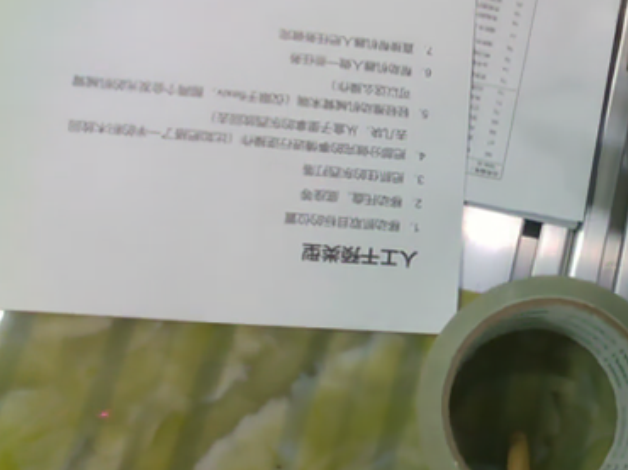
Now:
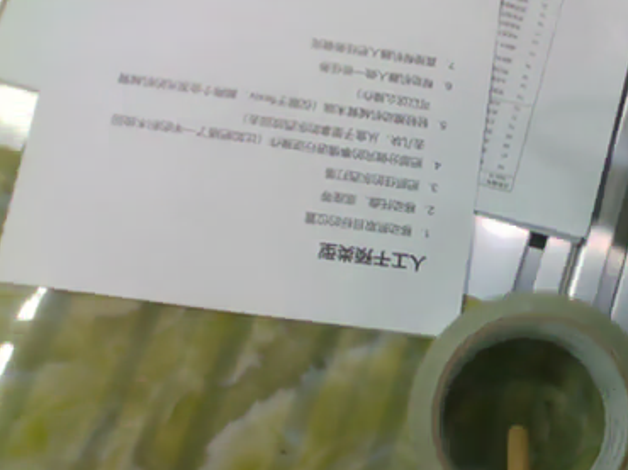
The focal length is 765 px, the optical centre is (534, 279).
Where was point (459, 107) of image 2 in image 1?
[440, 95]
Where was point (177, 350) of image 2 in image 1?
[155, 367]
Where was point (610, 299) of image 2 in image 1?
[610, 285]
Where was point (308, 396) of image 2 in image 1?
[300, 406]
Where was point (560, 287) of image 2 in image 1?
[560, 274]
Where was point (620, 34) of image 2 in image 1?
[603, 10]
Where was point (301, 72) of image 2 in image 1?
[270, 65]
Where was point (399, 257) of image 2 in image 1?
[389, 253]
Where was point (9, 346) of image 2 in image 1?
out of view
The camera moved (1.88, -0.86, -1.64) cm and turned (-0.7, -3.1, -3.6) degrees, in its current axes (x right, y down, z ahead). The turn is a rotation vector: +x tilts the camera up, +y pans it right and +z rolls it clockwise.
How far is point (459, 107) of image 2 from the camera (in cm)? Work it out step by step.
In image 1: (440, 95)
Lens distortion: small
Without the rotation = (440, 95) rotated by (0.7, 3.1, 3.6) degrees = (494, 82)
Shift in x = 494 − 459 = 35 px
Pixels from centre = 494 − 534 = -40 px
Depth = (focal length × move right − pixels from centre × move ahead) / shift = (765 × 1.88 − (-40) × (-1.64)) / 35 = (1438.2 − 65.6) / 35 = 1372.6 / 35 = 39.2 cm
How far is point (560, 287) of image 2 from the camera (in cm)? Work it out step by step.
In image 1: (560, 274)
Lens distortion: small
Without the rotation = (560, 274) rotated by (0.7, 3.1, 3.6) degrees = (602, 268)
Shift in x = 602 − 560 = 42 px
Pixels from centre = 602 − 534 = 68 px
Depth = (focal length × move right − pixels from centre × move ahead) / shift = (765 × 1.88 − 68 × (-1.64)) / 42 = (1438.2 − (-111.52)) / 42 = 1549.72 / 42 = 36.9 cm
